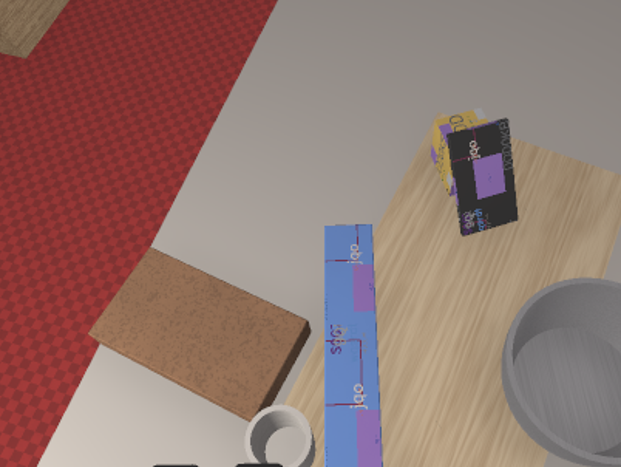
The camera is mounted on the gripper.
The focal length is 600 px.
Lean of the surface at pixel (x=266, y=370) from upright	90°
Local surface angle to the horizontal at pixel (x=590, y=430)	0°
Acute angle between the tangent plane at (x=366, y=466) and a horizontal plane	0°
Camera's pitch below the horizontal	61°
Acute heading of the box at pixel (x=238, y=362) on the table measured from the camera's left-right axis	28°
